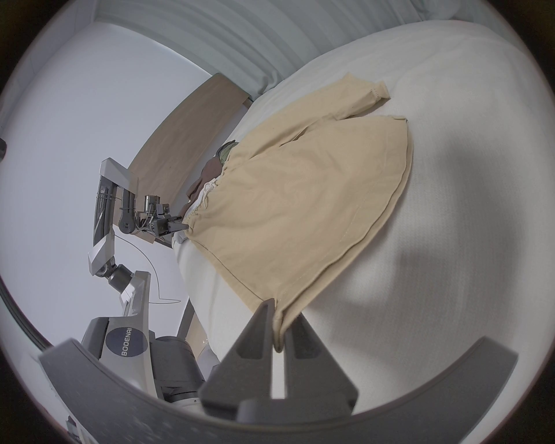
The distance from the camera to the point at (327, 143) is 16.7cm.
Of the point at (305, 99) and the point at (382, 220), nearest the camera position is the point at (382, 220).
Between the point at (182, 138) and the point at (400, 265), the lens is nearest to the point at (400, 265).
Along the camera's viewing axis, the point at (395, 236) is 9.4cm out.
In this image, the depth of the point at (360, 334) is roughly 8.3cm.
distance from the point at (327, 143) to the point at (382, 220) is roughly 12.1cm
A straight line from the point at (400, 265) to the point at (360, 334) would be 5.6cm long.
